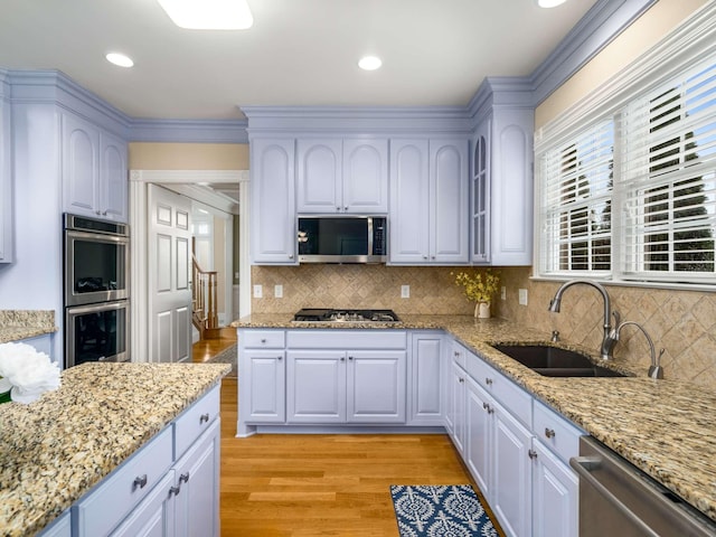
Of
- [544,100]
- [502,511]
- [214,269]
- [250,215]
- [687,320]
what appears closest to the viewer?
[687,320]

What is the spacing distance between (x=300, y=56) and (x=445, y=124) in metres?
1.37

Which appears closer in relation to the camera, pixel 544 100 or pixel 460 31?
pixel 460 31

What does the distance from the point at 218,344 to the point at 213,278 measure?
1.60m

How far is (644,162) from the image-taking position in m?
1.74

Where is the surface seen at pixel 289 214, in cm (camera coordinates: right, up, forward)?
(-58, 45, 318)

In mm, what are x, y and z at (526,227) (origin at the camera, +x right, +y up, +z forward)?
(1211, 294, 2732)

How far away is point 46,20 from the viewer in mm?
2090

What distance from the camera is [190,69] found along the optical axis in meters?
2.56

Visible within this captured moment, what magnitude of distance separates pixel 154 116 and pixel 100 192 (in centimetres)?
86

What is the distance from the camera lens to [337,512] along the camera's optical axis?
207 cm

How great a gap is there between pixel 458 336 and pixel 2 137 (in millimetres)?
3406

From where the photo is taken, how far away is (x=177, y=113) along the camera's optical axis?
11.0 ft

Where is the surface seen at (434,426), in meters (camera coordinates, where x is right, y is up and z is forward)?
(0.60, -1.25, 3.00)

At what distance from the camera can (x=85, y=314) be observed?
9.50 ft

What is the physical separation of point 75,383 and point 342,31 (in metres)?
2.14

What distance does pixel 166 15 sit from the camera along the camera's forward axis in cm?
201

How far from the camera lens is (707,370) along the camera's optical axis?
55.2 inches

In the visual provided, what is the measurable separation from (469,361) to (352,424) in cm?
116

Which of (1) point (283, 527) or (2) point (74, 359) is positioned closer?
(1) point (283, 527)

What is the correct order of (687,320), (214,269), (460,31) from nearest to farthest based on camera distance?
(687,320), (460,31), (214,269)

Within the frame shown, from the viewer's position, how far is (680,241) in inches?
60.2

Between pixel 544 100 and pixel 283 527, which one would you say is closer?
pixel 283 527
